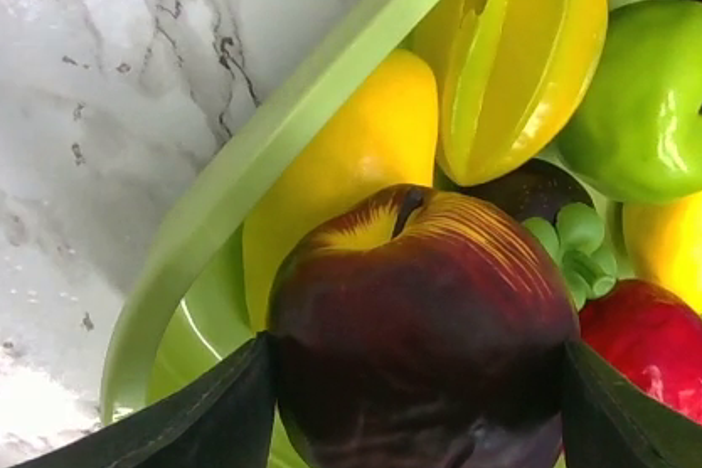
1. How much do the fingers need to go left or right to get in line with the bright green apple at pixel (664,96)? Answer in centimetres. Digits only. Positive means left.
-8.0
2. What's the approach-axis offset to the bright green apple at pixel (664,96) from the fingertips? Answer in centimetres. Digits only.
10.9
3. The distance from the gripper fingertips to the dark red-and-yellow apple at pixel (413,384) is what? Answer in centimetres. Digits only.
2.0
